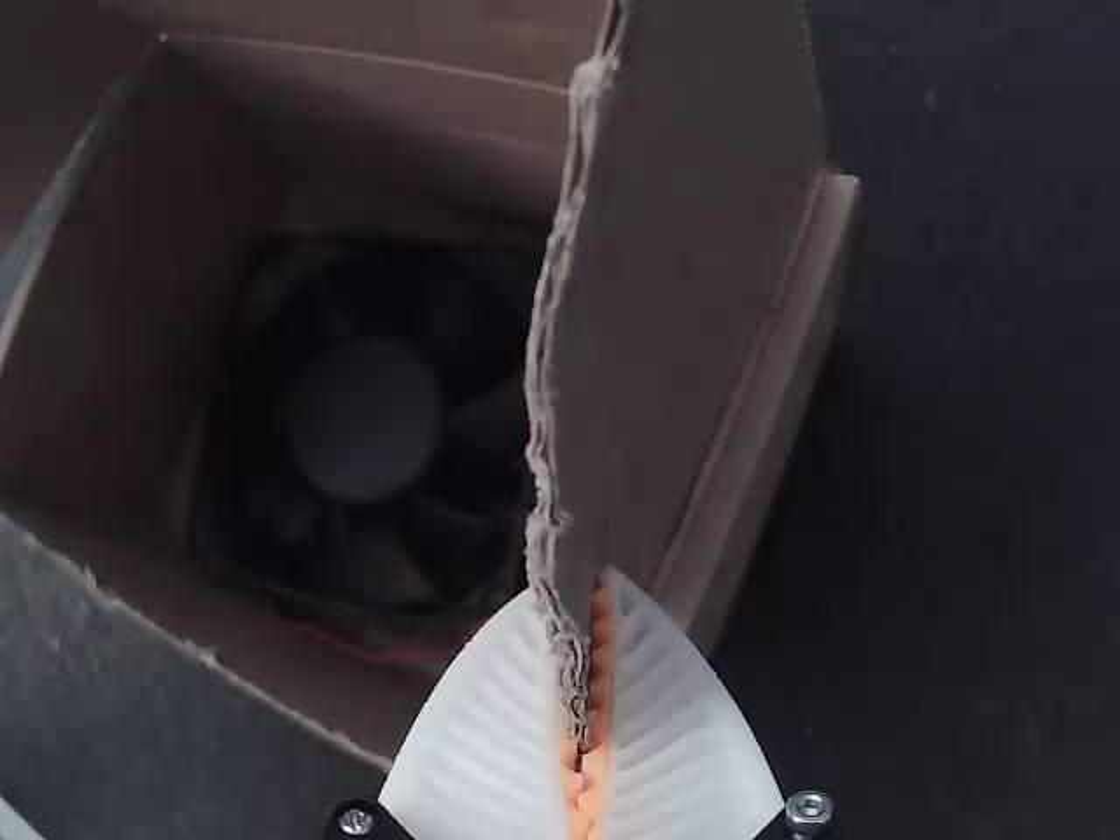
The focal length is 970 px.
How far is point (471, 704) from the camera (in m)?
0.118
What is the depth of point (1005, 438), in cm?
22.6
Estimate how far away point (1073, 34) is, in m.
0.210
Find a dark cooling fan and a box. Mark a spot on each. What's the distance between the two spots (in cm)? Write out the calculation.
Dark cooling fan: at (363, 485), depth: about 26.9 cm
Box: at (254, 118), depth: about 24.4 cm
Gap in the image plane: about 10.8 cm
Depth gap = 26.9 - 24.4 = 2.5 cm
Total distance = sqrt(gap in the image plane^2 + depth gap^2) = sqrt(10.8^2 + 2.5^2) = 11.1 cm
